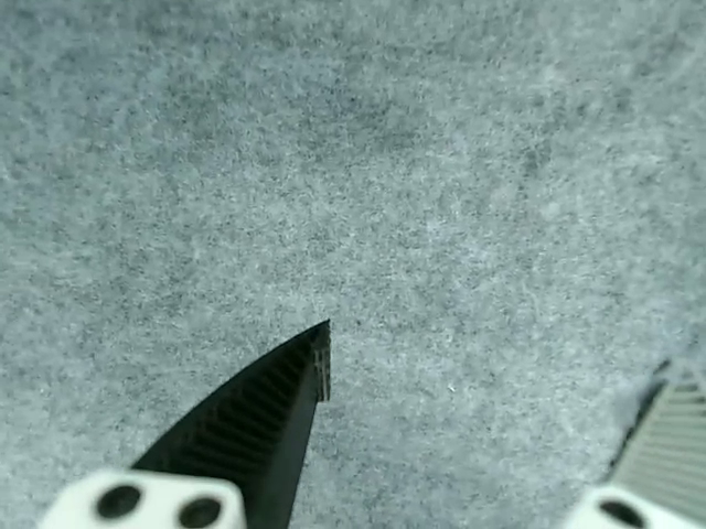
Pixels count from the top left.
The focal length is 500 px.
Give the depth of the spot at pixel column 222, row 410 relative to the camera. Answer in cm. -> 9.6
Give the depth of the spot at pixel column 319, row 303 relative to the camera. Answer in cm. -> 17.9
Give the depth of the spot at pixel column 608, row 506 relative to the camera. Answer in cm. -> 7.0
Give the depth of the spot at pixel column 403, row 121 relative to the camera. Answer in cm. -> 15.3
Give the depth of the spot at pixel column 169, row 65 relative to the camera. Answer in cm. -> 15.0
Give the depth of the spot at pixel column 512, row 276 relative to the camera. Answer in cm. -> 17.0
